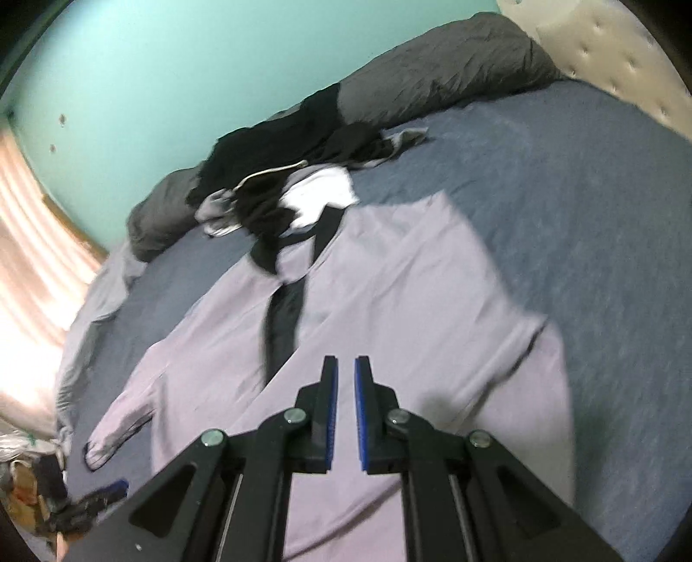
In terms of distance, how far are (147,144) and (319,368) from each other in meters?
1.325

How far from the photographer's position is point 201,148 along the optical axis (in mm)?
911

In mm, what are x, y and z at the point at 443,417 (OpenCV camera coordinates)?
(69, 85, 167)

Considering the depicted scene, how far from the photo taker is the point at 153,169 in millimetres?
935

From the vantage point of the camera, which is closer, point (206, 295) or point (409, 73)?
point (206, 295)

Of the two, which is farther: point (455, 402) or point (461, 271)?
point (461, 271)

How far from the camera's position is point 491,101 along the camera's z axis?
50.8 centimetres

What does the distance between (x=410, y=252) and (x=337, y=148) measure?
41.2 cm

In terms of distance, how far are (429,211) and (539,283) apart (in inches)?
6.18

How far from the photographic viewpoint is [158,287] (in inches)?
29.32

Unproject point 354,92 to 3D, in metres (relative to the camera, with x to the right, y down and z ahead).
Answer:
(0.027, -0.592, 0.608)

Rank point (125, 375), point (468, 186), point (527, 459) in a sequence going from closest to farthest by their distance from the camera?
1. point (527, 459)
2. point (468, 186)
3. point (125, 375)

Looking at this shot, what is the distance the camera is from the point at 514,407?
163 millimetres

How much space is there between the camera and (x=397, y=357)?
0.215 meters

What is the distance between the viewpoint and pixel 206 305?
405 mm

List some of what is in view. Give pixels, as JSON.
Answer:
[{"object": "padded cream headboard", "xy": [606, 43]}, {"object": "grey duvet roll", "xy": [433, 65]}]

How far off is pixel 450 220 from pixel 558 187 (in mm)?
196

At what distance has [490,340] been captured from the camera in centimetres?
18.1
